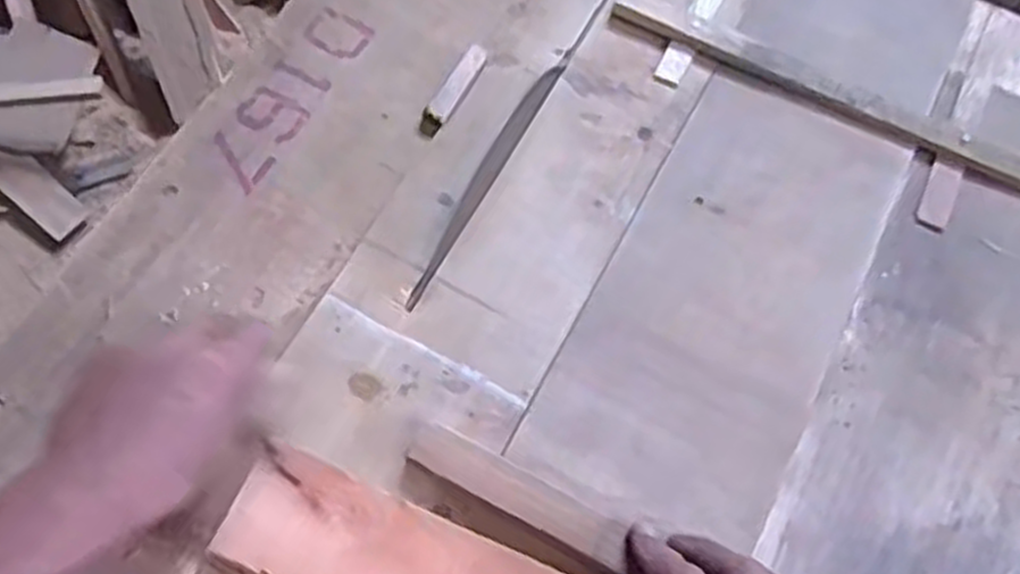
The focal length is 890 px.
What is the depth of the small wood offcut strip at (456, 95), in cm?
68.1
